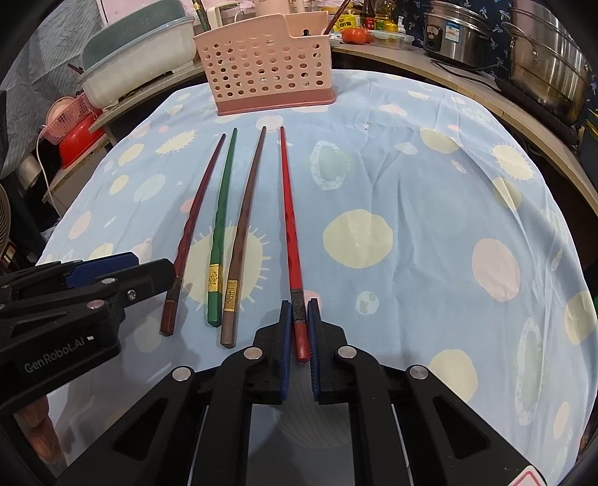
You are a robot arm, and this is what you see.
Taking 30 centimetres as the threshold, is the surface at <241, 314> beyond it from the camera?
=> No.
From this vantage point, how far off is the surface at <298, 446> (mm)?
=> Roughly 85 millimetres.
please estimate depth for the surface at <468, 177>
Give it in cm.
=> Roughly 16.3 centimetres.
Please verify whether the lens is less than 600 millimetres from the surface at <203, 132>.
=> Yes.
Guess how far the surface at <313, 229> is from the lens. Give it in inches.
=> Roughly 6.2 inches.
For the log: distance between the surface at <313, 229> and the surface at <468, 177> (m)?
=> Roughly 0.154 metres.
